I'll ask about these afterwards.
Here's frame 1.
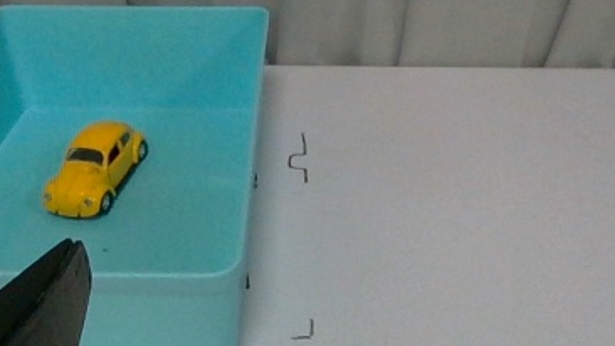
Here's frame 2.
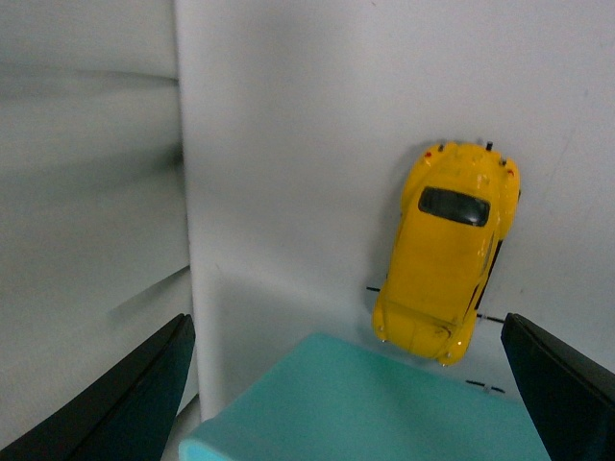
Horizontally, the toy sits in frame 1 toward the left.
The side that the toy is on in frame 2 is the right.
